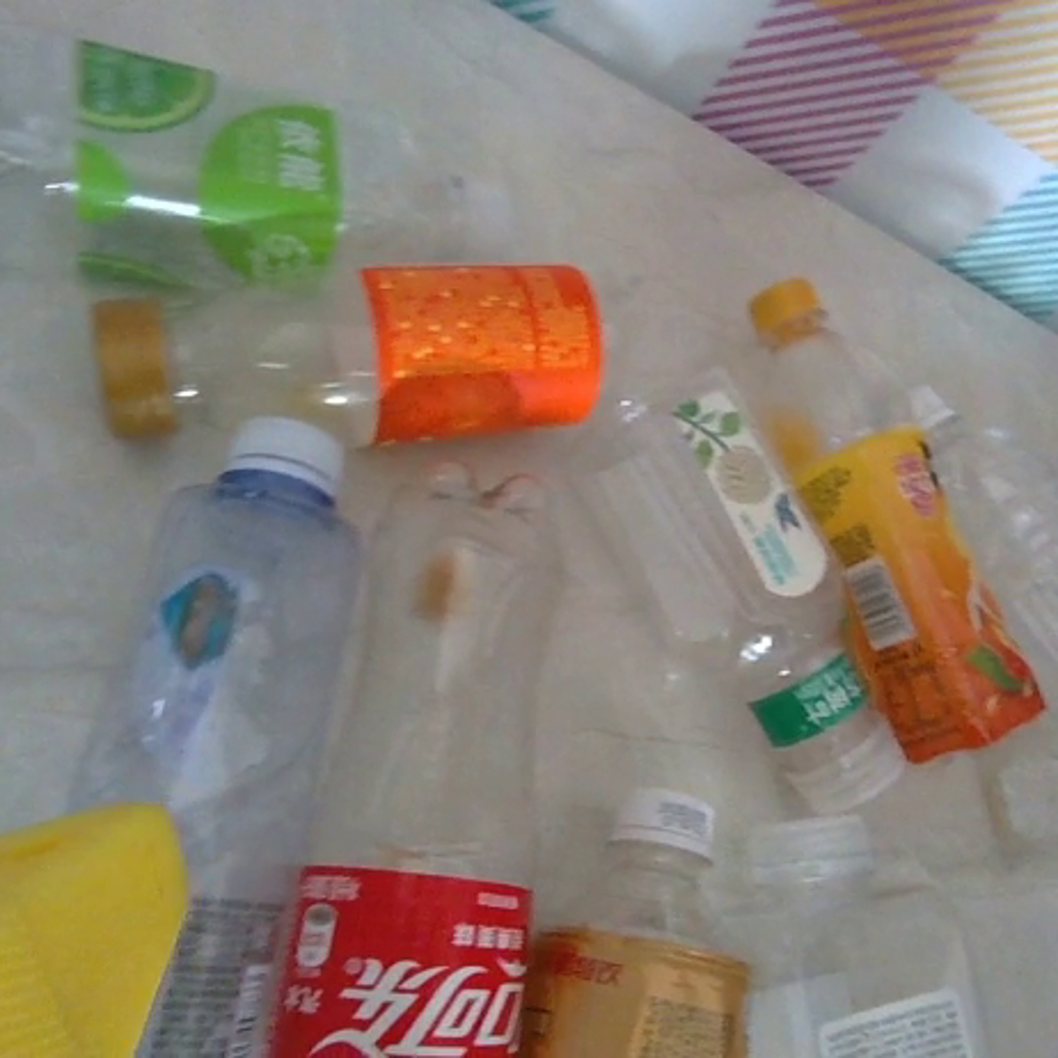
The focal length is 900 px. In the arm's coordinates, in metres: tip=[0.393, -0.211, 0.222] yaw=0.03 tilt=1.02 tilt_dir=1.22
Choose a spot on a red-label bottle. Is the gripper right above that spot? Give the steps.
Red-label bottle: at (397, 969)
Spot straight below the gripper: (298, 910)
Offset right in the image ≈ 0.020 m
Offset up in the image ≈ -0.013 m
Image right, in the arm's axes = (cos(yaw), sin(yaw)) = (cos(0.03), sin(0.03)) = (1.000, 0.030)
Image up, in the arm's axes = (-sin(yaw), cos(yaw)) = (-0.030, 1.000)
Move = offset right · image right + offset up · image up = 0.020 · (1.000, 0.030) + (-0.013) · (-0.030, 1.000) = (0.020, -0.012) m
New position = tip + move = (0.393, -0.211) + (0.020, -0.012) = (0.413, -0.223) m
Distance to move = √(0.020² + (-0.012)²) = 0.023 m
Lined up (within 0.02 m)? 0.023 ≥ 0.02, so no
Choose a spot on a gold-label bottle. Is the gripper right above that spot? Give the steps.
Gold-label bottle: at (637, 969)
Spot straight below the gripper: (298, 910)
Offset right in the image ≈ 0.083 m
Offset up in the image ≈ -0.013 m
Image right, in the arm's axes = (cos(yaw), sin(yaw)) = (cos(0.03), sin(0.03)) = (1.000, 0.030)
Image up, in the arm's axes = (-sin(yaw), cos(yaw)) = (-0.030, 1.000)
Move = offset right · image right + offset up · image up = 0.083 · (1.000, 0.030) + (-0.013) · (-0.030, 1.000) = (0.083, -0.011) m
New position = tip + move = (0.393, -0.211) + (0.083, -0.011) = (0.476, -0.222) m
Distance to move = √(0.083² + (-0.011)²) = 0.084 m
Lined up (within 0.02 m)? 0.084 ≥ 0.02, so no
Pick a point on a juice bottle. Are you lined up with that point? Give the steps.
Juice bottle: at (914, 589)
Spot straight below the gripper: (298, 910)
Offset right in the image ≈ 0.206 m
Offset up in the image ≈ 0.113 m
Image right, in the arm's axes = (cos(yaw), sin(yaw)) = (cos(0.03), sin(0.03)) = (1.000, 0.030)
Image up, in the arm's axes = (-sin(yaw), cos(yaw)) = (-0.030, 1.000)
Move = offset right · image right + offset up · image up = 0.206 · (1.000, 0.030) + 0.113 · (-0.030, 1.000) = (0.203, 0.119) m
New position = tip + move = (0.393, -0.211) + (0.203, 0.119) = (0.596, -0.092) m
Distance to move = √(0.203² + 0.119²) = 0.235 m
Lined up (within 0.02 m)? 0.235 ≥ 0.02, so no
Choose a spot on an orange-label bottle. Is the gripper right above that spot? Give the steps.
Orange-label bottle: at (475, 349)
Spot straight below the gripper: (298, 910)
Offset right in the image ≈ 0.026 m
Offset up in the image ≈ 0.158 m
Image right, in the arm's axes = (cos(yaw), sin(yaw)) = (cos(0.03), sin(0.03)) = (1.000, 0.030)
Image up, in the arm's axes = (-sin(yaw), cos(yaw)) = (-0.030, 1.000)
Move = offset right · image right + offset up · image up = 0.026 · (1.000, 0.030) + 0.158 · (-0.030, 1.000) = (0.021, 0.159) m
New position = tip + move = (0.393, -0.211) + (0.021, 0.159) = (0.414, -0.052) m
Distance to move = √(0.021² + 0.159²) = 0.160 m
Lined up (within 0.02 m)? 0.160 ≥ 0.02, so no
